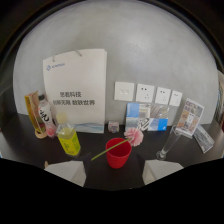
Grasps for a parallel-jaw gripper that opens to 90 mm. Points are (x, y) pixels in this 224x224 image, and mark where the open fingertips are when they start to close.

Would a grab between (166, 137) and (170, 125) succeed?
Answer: No

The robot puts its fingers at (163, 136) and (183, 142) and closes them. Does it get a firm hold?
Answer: Yes

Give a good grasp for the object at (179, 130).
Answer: [[167, 131], [181, 140]]

